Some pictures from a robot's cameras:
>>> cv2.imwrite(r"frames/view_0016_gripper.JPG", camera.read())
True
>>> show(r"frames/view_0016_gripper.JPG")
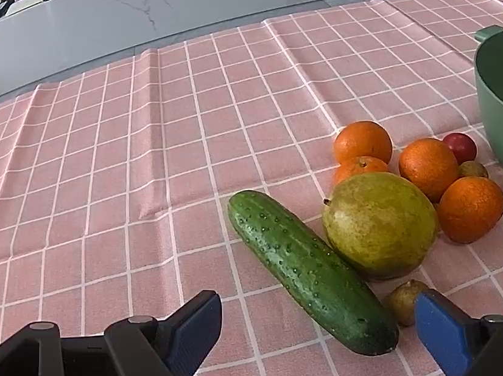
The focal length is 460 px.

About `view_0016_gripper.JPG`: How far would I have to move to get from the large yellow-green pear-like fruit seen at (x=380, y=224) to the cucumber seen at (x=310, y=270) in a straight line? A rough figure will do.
0.05 meters
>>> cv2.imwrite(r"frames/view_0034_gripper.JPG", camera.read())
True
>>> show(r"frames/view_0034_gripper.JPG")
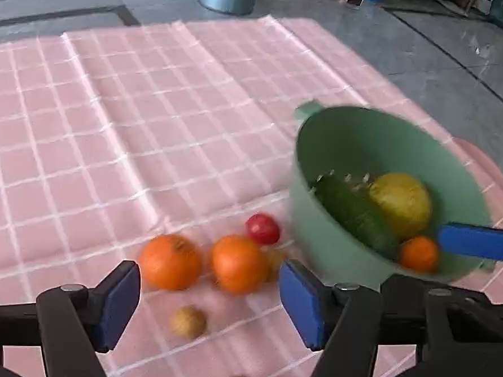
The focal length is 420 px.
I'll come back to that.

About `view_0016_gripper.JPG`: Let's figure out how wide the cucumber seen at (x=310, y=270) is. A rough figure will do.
0.04 meters
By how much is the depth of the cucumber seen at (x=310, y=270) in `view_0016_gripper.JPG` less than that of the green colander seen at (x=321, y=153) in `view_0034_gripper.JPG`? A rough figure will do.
0.14 meters
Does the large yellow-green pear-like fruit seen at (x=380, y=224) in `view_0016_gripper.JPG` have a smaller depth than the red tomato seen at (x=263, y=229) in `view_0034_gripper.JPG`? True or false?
true
